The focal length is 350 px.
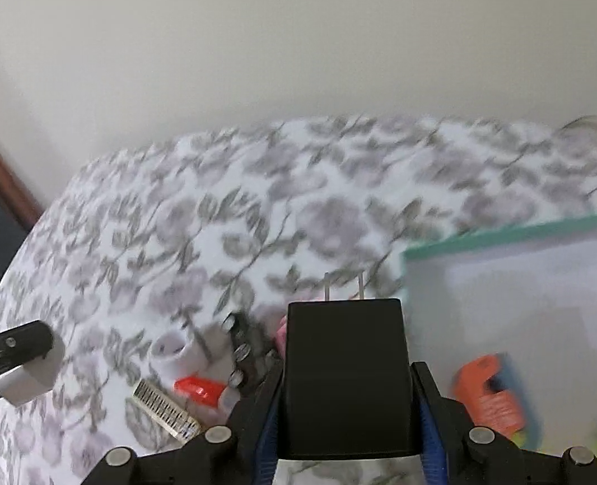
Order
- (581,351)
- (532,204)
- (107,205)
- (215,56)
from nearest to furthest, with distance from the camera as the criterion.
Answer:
(581,351) → (532,204) → (215,56) → (107,205)

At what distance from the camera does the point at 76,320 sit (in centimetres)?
35.8

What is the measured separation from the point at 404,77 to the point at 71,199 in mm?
659

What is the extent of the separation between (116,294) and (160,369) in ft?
0.546

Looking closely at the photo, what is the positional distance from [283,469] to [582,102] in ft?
1.658

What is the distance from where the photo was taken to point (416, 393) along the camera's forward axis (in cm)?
9.1

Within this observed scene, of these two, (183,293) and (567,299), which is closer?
(567,299)

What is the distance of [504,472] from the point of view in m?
0.050

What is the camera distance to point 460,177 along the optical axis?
0.306m

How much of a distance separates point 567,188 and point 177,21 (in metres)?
0.561

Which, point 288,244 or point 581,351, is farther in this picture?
point 288,244

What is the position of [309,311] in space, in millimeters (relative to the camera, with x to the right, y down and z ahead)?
(3, 23, 113)

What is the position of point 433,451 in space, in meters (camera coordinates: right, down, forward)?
(0.033, 0.052, 0.070)

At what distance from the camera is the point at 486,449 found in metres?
0.058

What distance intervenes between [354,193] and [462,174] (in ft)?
0.358

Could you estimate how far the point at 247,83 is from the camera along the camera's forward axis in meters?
0.479

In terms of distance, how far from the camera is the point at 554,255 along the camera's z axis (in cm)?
21.9

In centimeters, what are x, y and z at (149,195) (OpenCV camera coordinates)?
(-22.2, -7.2, 47.5)

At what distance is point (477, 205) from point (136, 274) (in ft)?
1.200

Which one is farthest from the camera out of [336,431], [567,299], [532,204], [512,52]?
[512,52]

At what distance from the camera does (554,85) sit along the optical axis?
304mm

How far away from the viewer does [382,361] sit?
0.318 ft

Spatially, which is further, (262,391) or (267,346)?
(267,346)
